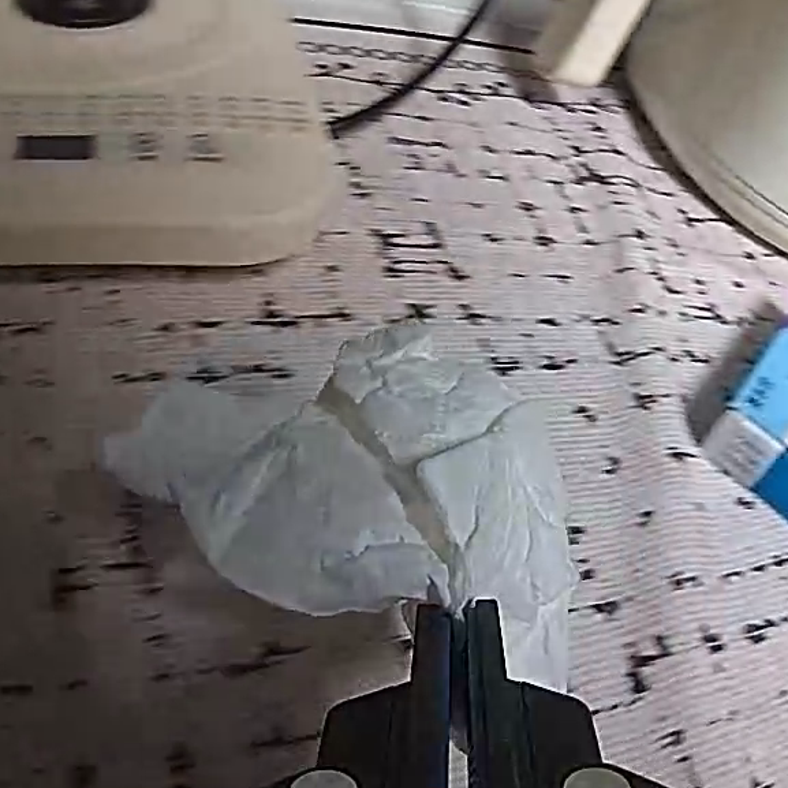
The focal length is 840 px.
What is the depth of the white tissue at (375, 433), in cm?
15.0
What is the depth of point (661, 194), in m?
0.363
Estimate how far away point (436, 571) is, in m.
0.134
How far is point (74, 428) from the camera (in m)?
0.193
